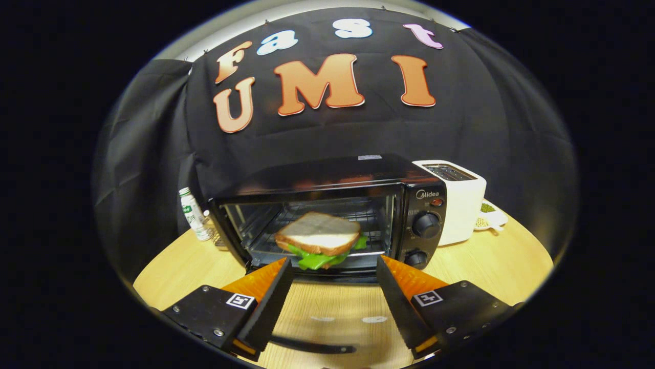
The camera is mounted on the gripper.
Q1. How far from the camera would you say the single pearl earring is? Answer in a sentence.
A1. I can't find the single pearl earring in this picture.

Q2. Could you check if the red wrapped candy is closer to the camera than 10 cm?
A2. I can't see the red wrapped candy here.

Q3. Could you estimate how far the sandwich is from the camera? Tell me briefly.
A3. Estimated at 20.0 cm.

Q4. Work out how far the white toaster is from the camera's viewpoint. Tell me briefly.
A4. About 24.0 cm.

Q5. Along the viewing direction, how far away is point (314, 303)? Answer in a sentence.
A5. Its depth is about 19.5 cm.

